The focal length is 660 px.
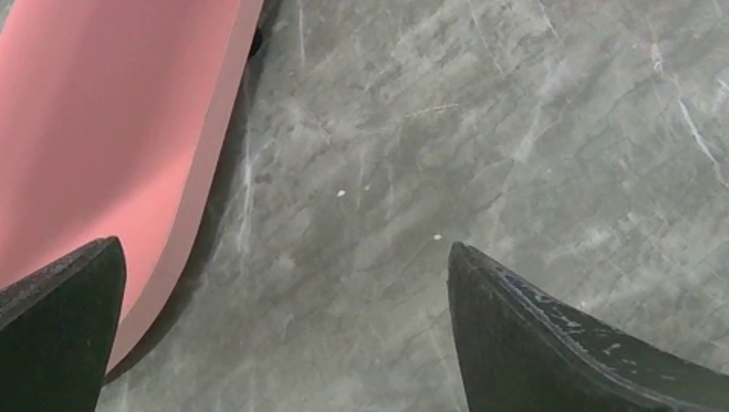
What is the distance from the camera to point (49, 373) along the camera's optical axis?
10.5 centimetres

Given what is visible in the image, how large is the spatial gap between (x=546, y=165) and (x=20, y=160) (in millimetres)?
244

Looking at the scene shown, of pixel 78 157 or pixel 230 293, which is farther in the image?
pixel 78 157

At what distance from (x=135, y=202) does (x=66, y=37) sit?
129 mm

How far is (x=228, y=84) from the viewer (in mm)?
277

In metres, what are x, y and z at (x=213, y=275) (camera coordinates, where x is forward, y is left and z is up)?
(0.270, 0.063, -0.029)

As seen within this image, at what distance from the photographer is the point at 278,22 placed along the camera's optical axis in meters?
0.309

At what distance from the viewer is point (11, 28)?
1.185ft

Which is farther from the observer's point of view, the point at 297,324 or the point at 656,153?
the point at 297,324

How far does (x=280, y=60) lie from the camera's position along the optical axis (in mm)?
299

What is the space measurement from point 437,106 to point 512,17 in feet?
0.145

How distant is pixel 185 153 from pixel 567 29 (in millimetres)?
153

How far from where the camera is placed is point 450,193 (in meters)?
0.238

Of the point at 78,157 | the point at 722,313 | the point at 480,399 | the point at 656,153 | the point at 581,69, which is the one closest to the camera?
the point at 480,399

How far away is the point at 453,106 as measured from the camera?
0.822 ft

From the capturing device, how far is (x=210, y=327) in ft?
0.857

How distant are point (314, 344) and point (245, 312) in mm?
34

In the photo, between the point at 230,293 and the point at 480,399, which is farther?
the point at 230,293

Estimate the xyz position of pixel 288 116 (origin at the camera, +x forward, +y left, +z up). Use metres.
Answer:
(0.284, 0.033, 0.039)

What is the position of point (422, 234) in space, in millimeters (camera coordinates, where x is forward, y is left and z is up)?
(237, -20, -10)

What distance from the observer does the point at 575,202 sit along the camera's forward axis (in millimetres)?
218

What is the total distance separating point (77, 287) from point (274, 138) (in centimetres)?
17.3

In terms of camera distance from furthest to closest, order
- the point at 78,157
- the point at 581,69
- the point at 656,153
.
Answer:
1. the point at 78,157
2. the point at 581,69
3. the point at 656,153
